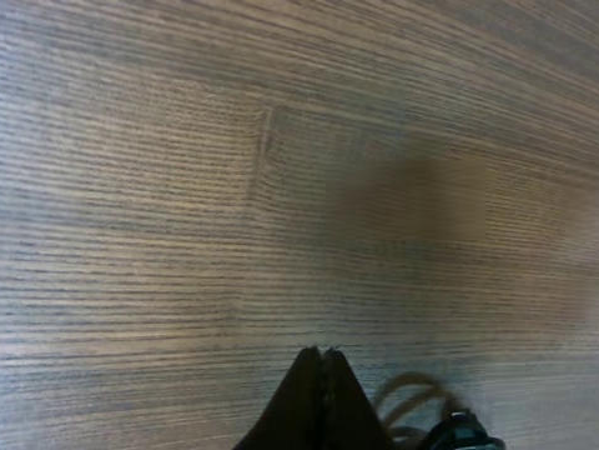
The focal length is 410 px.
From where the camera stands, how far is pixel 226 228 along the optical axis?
147mm

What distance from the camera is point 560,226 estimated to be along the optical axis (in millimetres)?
210

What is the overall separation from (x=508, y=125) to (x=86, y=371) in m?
0.20

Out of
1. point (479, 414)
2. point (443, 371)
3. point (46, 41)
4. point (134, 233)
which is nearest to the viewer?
point (46, 41)

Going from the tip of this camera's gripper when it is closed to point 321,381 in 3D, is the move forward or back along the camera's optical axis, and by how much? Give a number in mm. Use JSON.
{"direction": "back", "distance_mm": 19}

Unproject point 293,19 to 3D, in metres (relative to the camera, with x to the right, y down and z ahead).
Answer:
(-0.002, -0.069, 0.137)

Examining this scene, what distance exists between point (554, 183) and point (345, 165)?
0.12 m

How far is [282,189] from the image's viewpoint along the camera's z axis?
0.15m

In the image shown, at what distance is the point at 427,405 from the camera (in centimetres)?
20.8

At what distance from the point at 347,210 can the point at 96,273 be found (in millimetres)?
92

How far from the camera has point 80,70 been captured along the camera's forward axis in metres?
0.12

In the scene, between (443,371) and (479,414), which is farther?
(479,414)

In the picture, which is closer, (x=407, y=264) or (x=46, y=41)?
(x=46, y=41)

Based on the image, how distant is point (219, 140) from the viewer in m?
0.14

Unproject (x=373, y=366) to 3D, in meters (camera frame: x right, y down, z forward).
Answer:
(0.035, 0.067, 0.188)

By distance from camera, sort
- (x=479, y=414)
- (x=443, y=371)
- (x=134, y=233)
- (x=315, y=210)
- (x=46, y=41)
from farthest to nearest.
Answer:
1. (x=479, y=414)
2. (x=443, y=371)
3. (x=315, y=210)
4. (x=134, y=233)
5. (x=46, y=41)

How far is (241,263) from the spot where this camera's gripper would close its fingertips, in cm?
6.6

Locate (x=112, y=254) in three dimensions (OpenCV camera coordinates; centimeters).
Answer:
(-6.1, 1.0, 13.6)

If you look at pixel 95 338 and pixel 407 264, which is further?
pixel 407 264

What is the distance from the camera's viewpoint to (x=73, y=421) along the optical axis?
14.6cm

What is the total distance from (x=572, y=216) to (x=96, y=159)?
0.23 meters

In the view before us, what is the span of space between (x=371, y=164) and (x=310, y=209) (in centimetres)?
3.1

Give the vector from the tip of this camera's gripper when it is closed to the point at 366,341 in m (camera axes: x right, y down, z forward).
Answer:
(0.025, 0.019, 0.088)

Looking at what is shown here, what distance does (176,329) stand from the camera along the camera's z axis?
0.15 m

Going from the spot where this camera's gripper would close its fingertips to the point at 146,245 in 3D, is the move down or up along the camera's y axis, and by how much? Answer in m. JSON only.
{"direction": "up", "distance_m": 0.027}

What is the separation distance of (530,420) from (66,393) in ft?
0.85

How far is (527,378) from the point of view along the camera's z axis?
23.4 centimetres
